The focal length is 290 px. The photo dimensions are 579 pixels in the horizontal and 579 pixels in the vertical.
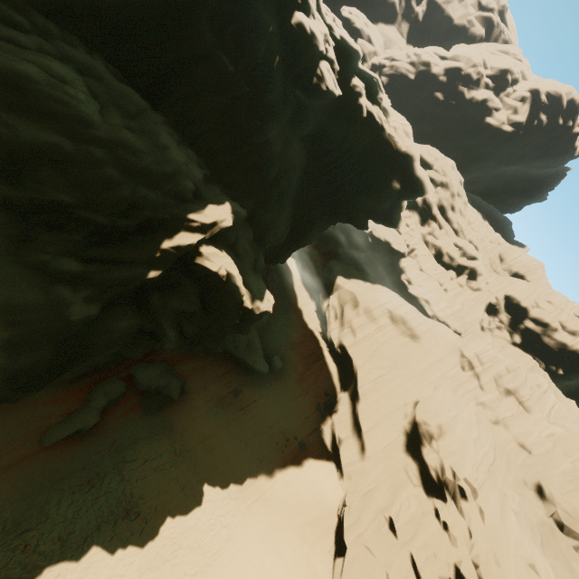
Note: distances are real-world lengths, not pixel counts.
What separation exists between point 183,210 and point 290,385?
1994 cm

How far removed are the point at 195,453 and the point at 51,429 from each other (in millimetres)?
8804

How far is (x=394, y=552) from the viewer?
707 inches

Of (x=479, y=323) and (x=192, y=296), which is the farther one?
(x=479, y=323)

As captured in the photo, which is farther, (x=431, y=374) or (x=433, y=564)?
(x=431, y=374)

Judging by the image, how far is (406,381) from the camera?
89.7ft

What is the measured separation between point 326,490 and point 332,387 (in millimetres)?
9316

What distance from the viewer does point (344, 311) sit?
111ft

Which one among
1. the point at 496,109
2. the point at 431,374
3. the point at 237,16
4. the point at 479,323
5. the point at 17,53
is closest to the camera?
the point at 17,53

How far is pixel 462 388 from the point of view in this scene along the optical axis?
27.8m

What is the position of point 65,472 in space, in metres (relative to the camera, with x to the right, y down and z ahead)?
(-10.59, 8.67, 13.70)

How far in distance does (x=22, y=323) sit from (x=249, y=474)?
1768 centimetres

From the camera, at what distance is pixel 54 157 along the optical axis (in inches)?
384

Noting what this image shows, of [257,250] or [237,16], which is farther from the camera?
[257,250]

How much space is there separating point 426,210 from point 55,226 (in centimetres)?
4621

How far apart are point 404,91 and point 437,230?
34.2 meters

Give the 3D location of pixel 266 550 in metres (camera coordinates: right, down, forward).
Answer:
(-1.43, 16.13, 17.89)

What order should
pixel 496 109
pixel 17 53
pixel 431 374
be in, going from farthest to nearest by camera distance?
pixel 496 109 > pixel 431 374 > pixel 17 53

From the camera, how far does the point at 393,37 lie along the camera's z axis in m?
63.0

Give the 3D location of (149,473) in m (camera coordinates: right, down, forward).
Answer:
(-8.07, 10.63, 16.72)

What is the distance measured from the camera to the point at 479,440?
2297cm

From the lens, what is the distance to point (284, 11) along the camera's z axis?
14227 mm

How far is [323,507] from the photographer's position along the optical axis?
20.5m
